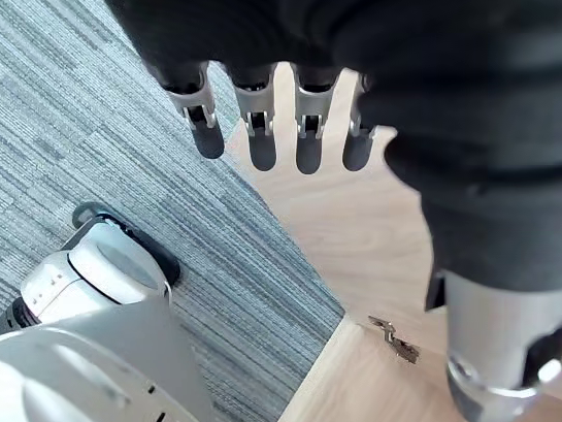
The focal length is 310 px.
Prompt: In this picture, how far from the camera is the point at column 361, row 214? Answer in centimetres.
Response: 34.4 centimetres.

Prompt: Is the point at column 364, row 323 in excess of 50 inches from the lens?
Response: No.

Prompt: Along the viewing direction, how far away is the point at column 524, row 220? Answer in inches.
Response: 1.7 inches.

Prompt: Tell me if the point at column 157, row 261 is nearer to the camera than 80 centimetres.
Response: Yes.

